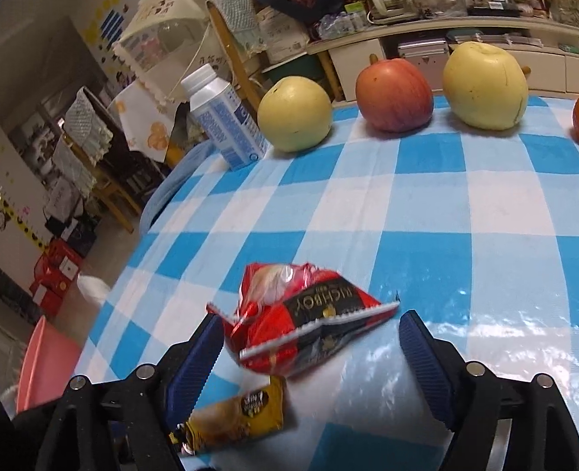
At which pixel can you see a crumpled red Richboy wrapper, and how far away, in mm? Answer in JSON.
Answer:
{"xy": [308, 324], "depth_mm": 102}

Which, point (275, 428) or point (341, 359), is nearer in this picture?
point (275, 428)

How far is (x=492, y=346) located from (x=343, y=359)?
0.07 metres

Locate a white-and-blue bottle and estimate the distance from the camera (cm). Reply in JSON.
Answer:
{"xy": [226, 120], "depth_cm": 27.7}

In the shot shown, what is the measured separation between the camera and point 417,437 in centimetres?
7.7

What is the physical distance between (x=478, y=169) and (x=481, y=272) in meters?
0.09

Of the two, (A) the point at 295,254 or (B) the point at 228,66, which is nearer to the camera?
(A) the point at 295,254

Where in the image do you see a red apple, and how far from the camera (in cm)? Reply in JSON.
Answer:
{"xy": [395, 94], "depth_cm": 18.8}

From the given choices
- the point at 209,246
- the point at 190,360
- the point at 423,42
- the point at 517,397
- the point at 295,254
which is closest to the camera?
the point at 517,397

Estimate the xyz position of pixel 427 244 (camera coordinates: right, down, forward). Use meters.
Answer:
(0.078, 0.005, 0.137)

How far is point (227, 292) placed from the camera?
189mm

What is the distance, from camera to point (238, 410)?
111 mm

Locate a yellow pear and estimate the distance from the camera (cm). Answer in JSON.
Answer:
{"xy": [295, 114], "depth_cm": 24.0}

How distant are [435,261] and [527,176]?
0.333ft

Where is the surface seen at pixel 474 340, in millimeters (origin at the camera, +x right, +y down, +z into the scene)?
(82, 47, 92)

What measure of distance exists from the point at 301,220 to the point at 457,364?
6.05 inches

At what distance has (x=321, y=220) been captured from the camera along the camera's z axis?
0.629 ft

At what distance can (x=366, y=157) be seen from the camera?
21.9 cm

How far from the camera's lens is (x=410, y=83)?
182 mm

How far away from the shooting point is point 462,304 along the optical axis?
106 mm

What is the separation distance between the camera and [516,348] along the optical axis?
78 mm
